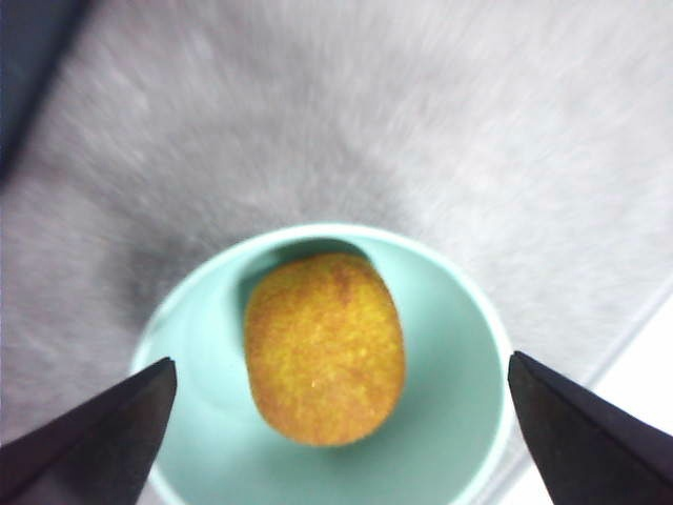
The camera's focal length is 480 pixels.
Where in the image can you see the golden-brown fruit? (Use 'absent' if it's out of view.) (324, 350)
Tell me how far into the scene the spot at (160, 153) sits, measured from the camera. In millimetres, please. 177
